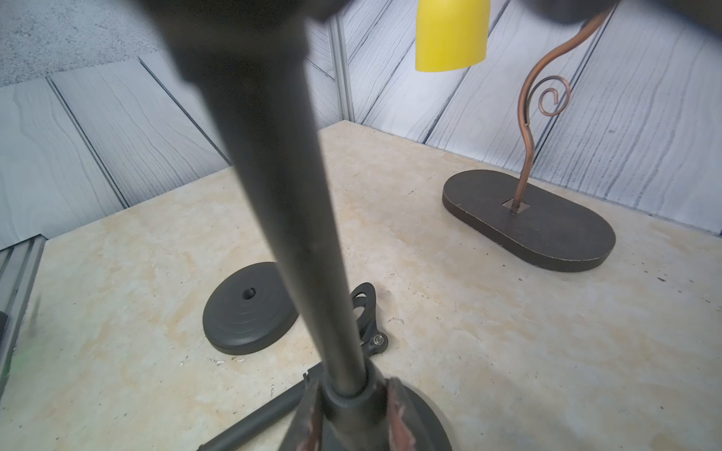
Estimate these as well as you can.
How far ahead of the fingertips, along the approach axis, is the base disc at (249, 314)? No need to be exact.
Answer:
approx. 0.14m
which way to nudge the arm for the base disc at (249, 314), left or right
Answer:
left
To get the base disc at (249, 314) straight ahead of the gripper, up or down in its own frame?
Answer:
down
